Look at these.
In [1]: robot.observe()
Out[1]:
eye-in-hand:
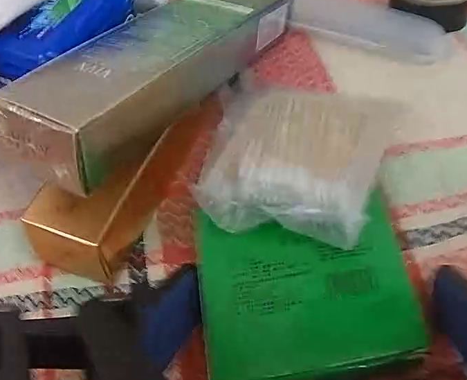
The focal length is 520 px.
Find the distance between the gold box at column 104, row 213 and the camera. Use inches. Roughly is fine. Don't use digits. six inches
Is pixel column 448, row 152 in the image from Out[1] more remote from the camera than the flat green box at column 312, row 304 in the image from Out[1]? yes
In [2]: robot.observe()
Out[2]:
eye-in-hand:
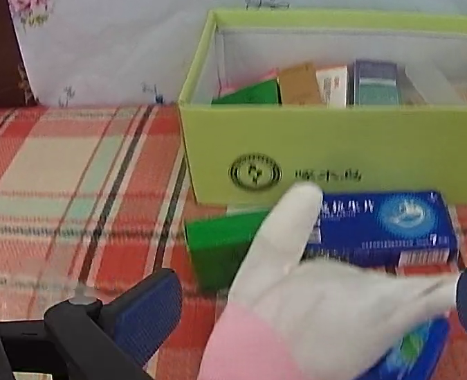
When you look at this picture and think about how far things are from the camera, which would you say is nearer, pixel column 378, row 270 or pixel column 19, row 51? pixel column 378, row 270
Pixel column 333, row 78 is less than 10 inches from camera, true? no
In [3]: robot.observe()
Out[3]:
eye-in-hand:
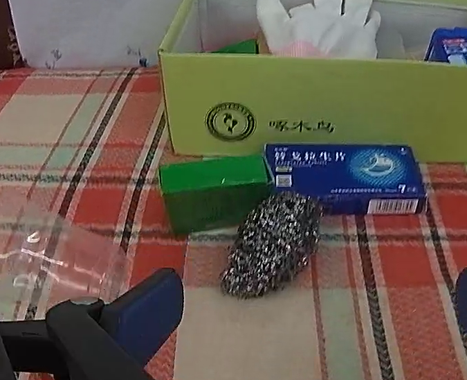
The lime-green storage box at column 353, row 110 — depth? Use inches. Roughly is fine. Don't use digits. fourteen inches
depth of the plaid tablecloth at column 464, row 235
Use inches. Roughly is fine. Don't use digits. thirteen inches
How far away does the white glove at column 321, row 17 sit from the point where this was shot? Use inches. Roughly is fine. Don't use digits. sixteen inches
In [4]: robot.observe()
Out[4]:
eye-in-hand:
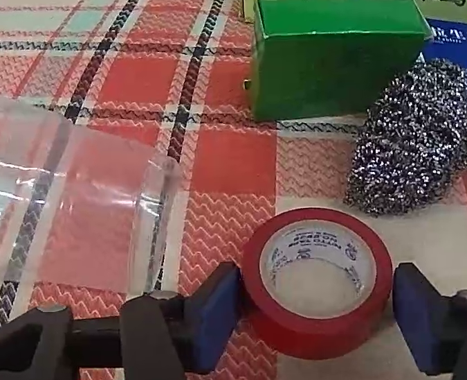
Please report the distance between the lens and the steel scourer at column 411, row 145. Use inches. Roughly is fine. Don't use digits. seven inches
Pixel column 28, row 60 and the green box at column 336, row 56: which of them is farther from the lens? pixel column 28, row 60
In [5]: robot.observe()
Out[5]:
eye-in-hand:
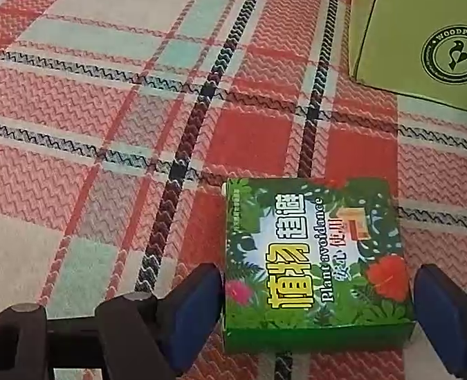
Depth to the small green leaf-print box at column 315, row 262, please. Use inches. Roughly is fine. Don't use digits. six inches
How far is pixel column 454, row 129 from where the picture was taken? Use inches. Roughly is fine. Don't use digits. nine inches
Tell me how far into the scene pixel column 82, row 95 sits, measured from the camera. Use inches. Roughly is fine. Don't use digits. nine inches
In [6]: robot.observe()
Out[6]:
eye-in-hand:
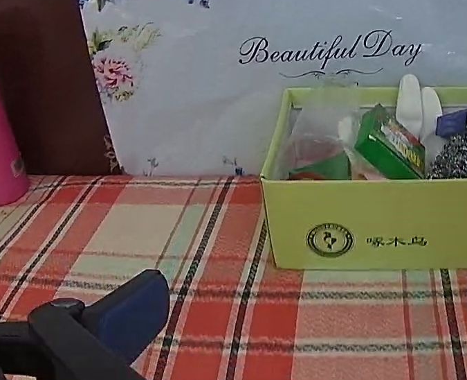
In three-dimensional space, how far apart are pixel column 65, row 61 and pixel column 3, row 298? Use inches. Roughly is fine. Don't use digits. ten inches
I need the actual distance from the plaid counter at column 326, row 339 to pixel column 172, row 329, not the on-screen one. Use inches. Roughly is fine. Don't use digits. four inches
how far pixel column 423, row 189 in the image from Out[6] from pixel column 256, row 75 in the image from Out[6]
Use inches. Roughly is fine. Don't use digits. eight inches
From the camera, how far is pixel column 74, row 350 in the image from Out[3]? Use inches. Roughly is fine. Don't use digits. three inches
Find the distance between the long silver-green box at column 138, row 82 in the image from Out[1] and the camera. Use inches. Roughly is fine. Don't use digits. six inches
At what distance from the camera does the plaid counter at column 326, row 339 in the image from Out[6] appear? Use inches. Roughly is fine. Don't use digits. fourteen inches
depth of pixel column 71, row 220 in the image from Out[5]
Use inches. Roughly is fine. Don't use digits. seven inches
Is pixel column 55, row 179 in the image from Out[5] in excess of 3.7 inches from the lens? yes
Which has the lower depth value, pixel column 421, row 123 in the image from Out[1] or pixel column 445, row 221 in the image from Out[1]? pixel column 445, row 221 in the image from Out[1]
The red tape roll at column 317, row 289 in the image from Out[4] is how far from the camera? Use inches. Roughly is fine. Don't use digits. six inches
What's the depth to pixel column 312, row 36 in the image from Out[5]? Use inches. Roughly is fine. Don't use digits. eleven inches
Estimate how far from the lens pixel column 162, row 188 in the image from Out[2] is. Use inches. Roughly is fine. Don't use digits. sixteen inches
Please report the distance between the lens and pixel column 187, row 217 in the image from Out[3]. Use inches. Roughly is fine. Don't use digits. twelve inches
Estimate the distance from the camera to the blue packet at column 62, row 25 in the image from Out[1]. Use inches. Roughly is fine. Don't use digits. seven inches
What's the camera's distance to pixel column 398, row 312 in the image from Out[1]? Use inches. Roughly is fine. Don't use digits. five inches
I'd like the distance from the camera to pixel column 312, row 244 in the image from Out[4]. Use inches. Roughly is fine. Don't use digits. six inches
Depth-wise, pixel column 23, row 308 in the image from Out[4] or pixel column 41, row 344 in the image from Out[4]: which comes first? pixel column 41, row 344 in the image from Out[4]
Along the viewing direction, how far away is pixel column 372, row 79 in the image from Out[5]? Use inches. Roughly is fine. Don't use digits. ten inches
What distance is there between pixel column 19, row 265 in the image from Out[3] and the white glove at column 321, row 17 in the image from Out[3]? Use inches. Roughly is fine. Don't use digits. twelve inches
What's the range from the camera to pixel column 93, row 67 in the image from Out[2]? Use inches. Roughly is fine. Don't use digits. nineteen inches
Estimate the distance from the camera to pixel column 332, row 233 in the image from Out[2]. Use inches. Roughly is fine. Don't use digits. thirteen inches
